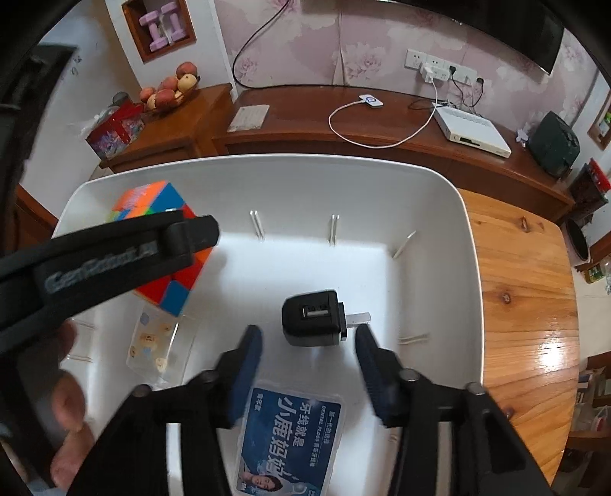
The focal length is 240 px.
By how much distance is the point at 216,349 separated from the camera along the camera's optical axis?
0.16 meters

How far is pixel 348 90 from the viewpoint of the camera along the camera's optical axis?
2.527 feet

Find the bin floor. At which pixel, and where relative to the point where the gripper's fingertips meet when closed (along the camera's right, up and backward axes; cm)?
(290, 267), offset (-1.5, 3.8, -5.1)

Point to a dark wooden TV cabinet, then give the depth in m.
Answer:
[344,126], 0.662 m

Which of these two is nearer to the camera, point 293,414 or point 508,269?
point 293,414

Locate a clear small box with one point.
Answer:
(156, 343)

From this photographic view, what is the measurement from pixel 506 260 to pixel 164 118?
1.01 m

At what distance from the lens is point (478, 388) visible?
6.2 cm

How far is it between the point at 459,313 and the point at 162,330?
183 millimetres

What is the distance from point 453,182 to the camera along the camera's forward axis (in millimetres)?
745

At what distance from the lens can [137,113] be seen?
533 millimetres

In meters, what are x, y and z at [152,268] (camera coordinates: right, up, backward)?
(-0.043, 0.000, -0.055)

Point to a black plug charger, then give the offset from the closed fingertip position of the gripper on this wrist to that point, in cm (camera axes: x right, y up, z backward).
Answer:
[313,324], offset (0.1, 1.1, 2.2)

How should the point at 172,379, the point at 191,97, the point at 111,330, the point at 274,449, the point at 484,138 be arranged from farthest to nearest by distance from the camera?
the point at 191,97 → the point at 484,138 → the point at 111,330 → the point at 172,379 → the point at 274,449

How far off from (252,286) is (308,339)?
0.257 feet

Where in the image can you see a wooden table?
(523, 290)

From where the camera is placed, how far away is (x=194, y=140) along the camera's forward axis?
1.865 feet

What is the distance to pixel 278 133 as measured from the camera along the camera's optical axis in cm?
66.6

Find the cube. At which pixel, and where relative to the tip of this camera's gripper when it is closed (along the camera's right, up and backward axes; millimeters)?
[174,297], offset (-70, 22, 23)

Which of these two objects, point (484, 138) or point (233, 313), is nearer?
point (233, 313)

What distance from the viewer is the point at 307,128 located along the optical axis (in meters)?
0.67

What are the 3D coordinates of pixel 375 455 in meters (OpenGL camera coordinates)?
(0.048, -0.134, -0.126)

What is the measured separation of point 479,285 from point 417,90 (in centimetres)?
109.9
